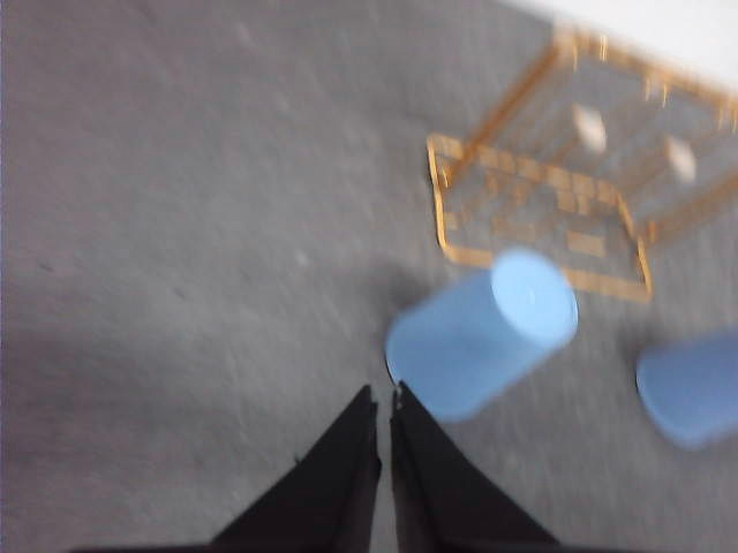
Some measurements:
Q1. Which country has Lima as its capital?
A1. Peru

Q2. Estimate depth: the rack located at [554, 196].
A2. About 53 cm

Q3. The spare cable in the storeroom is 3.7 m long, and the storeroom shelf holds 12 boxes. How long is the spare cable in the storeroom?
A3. The spare cable is 3.7 m long.

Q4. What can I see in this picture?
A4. A black gripper points over a dark grey surface with two blue cup-like objects and a tan rack with pale-tipped pegs.

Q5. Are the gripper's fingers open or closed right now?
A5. The gripper is almost fully closed, with just a narrow gap between its fingertips.

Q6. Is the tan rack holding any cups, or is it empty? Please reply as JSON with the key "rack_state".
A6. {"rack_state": "empty"}

